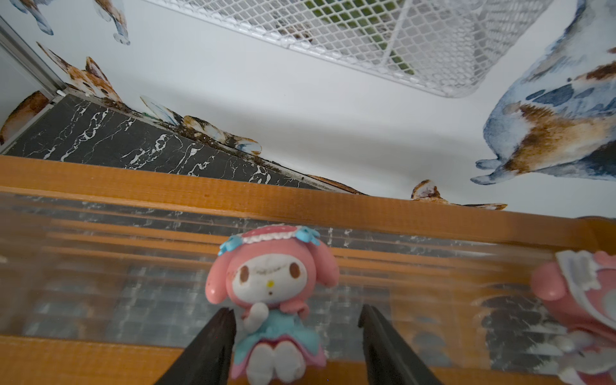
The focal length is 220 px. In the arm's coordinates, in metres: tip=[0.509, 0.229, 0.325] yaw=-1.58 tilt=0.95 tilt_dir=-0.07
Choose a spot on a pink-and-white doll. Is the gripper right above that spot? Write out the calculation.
Pink-and-white doll: pixel (271, 286)
Where the gripper would land: (300, 318)
Offset right in the image ≈ -0.013 m
Offset up in the image ≈ 0.010 m
Image right, in the arm's axes = (cos(yaw), sin(yaw)) = (cos(-1.58), sin(-1.58)) = (-0.009, -1.000)
Image up, in the arm's axes = (-sin(yaw), cos(yaw)) = (1.000, -0.009)
Move = offset right × image right + offset up × image up = -0.013 × (-0.009, -1.000) + 0.010 × (1.000, -0.009) = (0.010, 0.013) m
Target = tip + move = (0.509, 0.229) + (0.010, 0.013) = (0.519, 0.242) m
Distance to move = √(0.010² + 0.013²) = 0.016 m
Lined up (within 0.02 m)? 0.016 < 0.02, so yes
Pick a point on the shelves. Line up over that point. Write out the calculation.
Shelves: pixel (300, 203)
Where the gripper would land: (300, 318)
Offset right in the image ≈ 0.001 m
Offset up in the image ≈ 0.059 m
Image right, in the arm's axes = (cos(yaw), sin(yaw)) = (cos(-1.58), sin(-1.58)) = (-0.009, -1.000)
Image up, in the arm's axes = (-sin(yaw), cos(yaw)) = (1.000, -0.009)
Move = offset right × image right + offset up × image up = 0.001 × (-0.009, -1.000) + 0.059 × (1.000, -0.009) = (0.059, -0.002) m
Target = tip + move = (0.509, 0.229) + (0.059, -0.002) = (0.568, 0.227) m
Distance to move = √(0.059² + (-0.002)²) = 0.059 m
Lined up already (within 0.02 m)? 0.059 ≥ 0.02, so no
